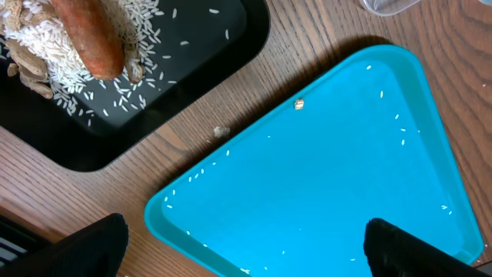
**Still short of the teal tray at [274, 203] after the jaws advance 0.2 m straight ahead? True or false?**
False.

**How far back from the lens is the black tray at [82, 147]?**
Approximately 0.205 m.

**Operator question: is the teal tray at [274, 203] to the gripper's left in this view? True or false?**
False.

**In this picture, the black tray at [82, 147] is left of the gripper or right?**
Left.

